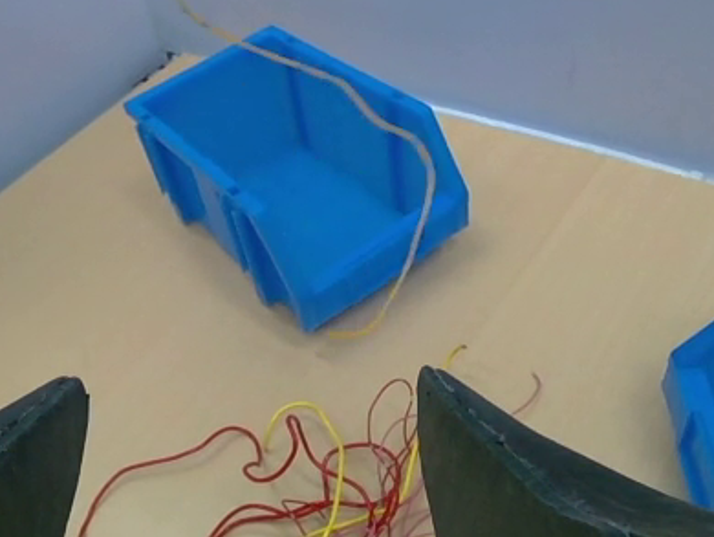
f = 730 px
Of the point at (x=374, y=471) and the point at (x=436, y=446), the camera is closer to the point at (x=436, y=446).
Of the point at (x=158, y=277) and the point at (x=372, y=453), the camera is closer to the point at (x=372, y=453).
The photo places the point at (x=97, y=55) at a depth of 82.2 cm.
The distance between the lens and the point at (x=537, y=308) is 52.1 cm.
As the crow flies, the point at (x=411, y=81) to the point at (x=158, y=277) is 30.9 cm.
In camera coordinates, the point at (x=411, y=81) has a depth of 70.9 cm.
